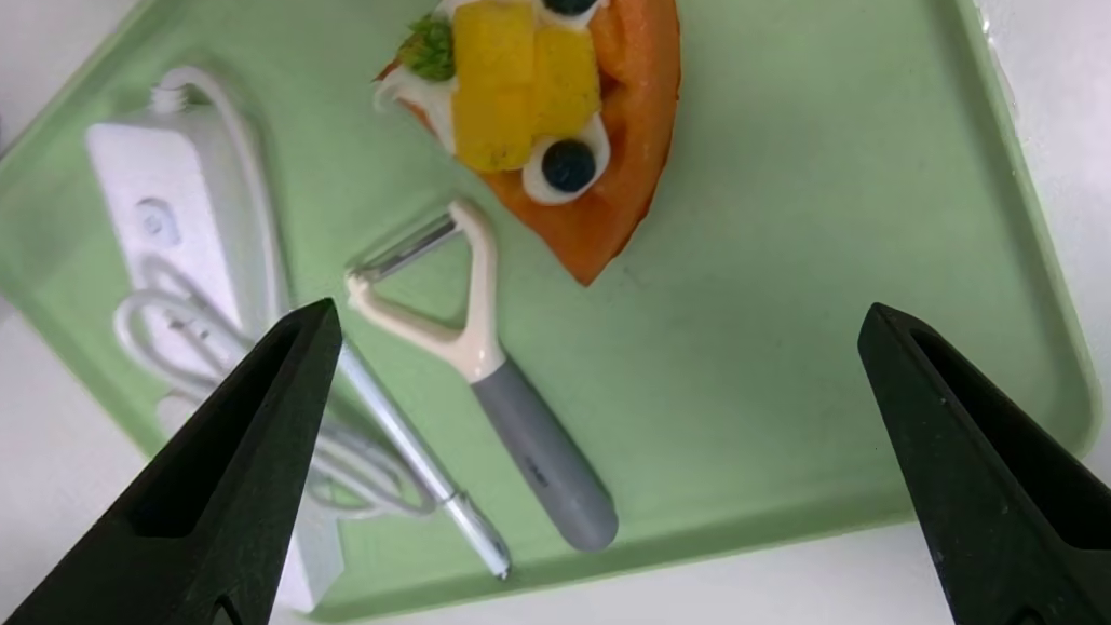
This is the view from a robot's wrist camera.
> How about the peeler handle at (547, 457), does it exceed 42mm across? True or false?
false
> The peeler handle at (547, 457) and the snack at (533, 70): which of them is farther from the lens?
I'd go with the peeler handle.
